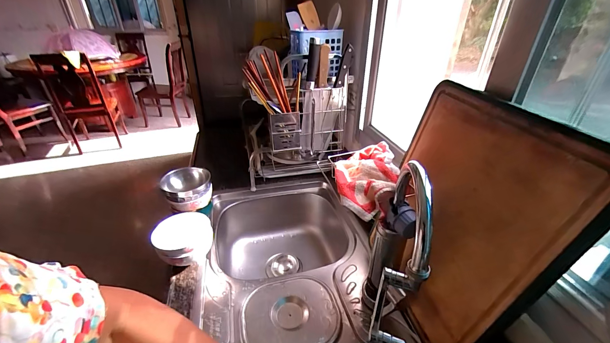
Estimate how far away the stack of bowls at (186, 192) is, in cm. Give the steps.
Opposite edges: (160, 188), (212, 188)
True span ≈ 14.0 cm
Span in pixels = 212 − 160 = 52 px
Focal length ≈ 270 px
Depth = focal length × true span / span in pixels = 270 × 14.0 / 52 = 72.7 cm
